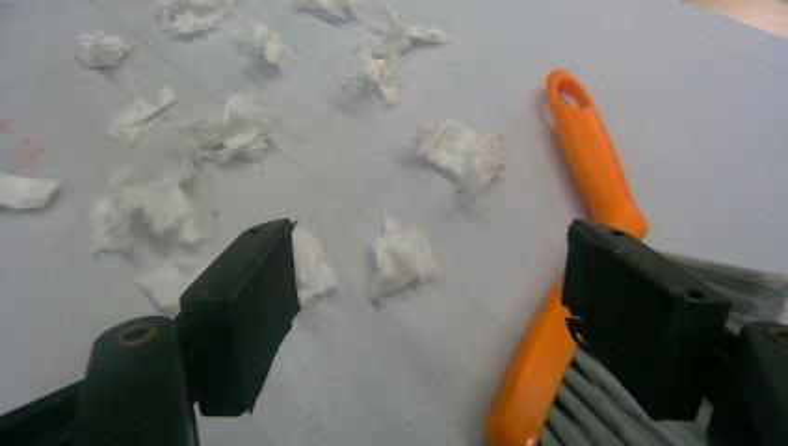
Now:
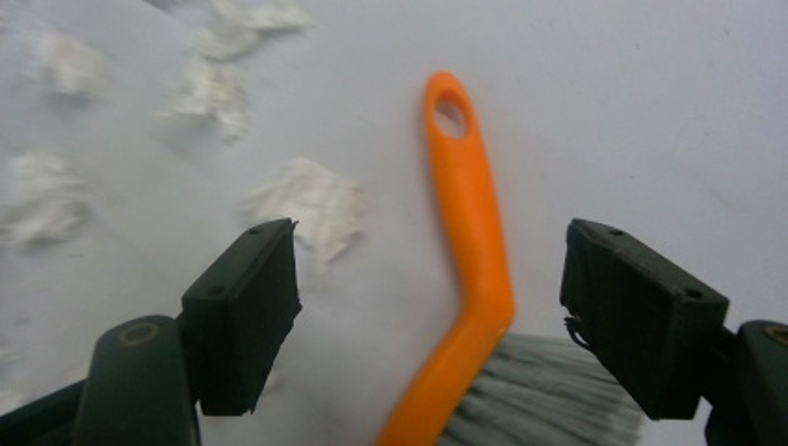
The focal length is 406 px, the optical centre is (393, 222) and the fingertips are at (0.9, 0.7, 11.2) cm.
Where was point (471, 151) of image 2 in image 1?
[587, 118]
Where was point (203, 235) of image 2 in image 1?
[366, 166]
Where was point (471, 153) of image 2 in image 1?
[588, 119]
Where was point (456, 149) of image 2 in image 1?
[575, 116]
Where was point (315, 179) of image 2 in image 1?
[460, 133]
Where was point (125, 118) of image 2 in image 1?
[304, 86]
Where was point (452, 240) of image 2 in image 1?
[578, 178]
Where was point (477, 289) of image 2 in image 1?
[605, 214]
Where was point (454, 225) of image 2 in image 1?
[579, 167]
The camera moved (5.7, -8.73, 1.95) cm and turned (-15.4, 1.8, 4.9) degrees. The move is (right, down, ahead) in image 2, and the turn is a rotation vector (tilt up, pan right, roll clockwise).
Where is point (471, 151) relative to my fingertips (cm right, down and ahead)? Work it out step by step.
In image 1: (587, 118)
Lens distortion: small
With the camera's turn undone = (587, 118) rotated by (15.4, -1.8, -4.9) degrees = (578, -26)
Parallax in y = -26 - 151 = -177 px
Pixels from centre = -26 - 222 = -248 px
Depth = (focal length · move down - pixels from centre · move ahead) / parallax = (406 · (-8.73) - (-248) · 1.95) / (-177) = (-3544.38 - (-483.6)) / (-177) = -3060.78 / (-177) = 17.3 cm
Right of the camera = (x - centre x) · depth / focal length = (471 - 393) · 17.3 / 406 = 3.3 cm
Down from the camera = (y - centre y) · depth / focal length = (151 - 222) · 17.3 / 406 = -3.0 cm
From the fingertips = (right, down, depth) - fingertips = (3.3, -3.0, 17.3) - (0.9, 0.7, 11.2) = (2.4, -3.7, 6.1) cm
If I closed now, would that point be between the fingertips? no
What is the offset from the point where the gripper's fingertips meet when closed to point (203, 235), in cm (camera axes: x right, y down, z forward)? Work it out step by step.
In image 1: (366, 166)
Lens distortion: small
With the camera's turn undone = (366, 166) rotated by (15.4, -1.8, -4.9) degrees = (340, 51)
Parallax in y = 51 - 235 = -184 px
Pixels from centre = 51 - 222 = -171 px
Depth = (focal length · move down - pixels from centre · move ahead) / parallax = (406 · (-8.73) - (-171) · 1.95) / (-184) = (-3544.38 - (-333.45)) / (-184) = -3210.93 / (-184) = 17.5 cm
Right of the camera = (x - centre x) · depth / focal length = (203 - 393) · 17.5 / 406 = -8.2 cm
Down from the camera = (y - centre y) · depth / focal length = (235 - 222) · 17.5 / 406 = 0.6 cm
From the fingertips = (right, down, depth) - fingertips = (-8.2, 0.6, 17.5) - (0.9, 0.7, 11.2) = (-9.1, -0.1, 6.3) cm
If I closed now, would that point be between the fingertips? no
